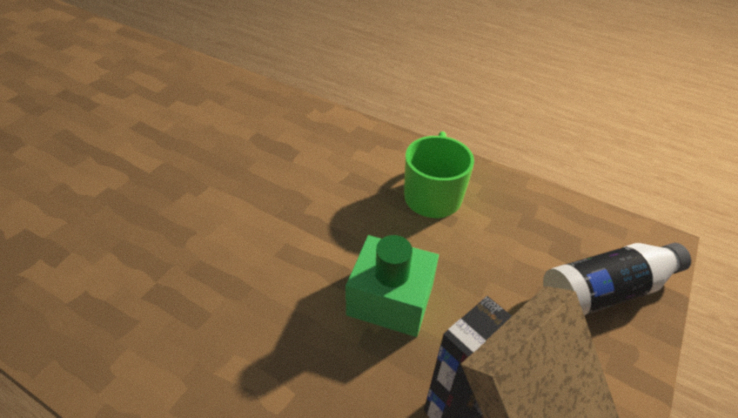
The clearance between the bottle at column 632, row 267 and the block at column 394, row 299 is 10.9 cm.
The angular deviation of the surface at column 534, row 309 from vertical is 52 degrees.
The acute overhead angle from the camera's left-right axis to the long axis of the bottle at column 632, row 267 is 19 degrees.
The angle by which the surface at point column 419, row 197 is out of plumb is 4 degrees.
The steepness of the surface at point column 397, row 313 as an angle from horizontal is 90 degrees.
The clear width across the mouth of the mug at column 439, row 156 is 7.0 cm.
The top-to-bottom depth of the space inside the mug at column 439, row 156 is 6.1 cm.
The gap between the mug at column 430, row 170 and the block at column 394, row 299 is 8.8 cm.
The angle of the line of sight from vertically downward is 43 degrees.
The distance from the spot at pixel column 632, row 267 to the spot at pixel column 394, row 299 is 23.2 cm.
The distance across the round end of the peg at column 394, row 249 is 3.2 cm.
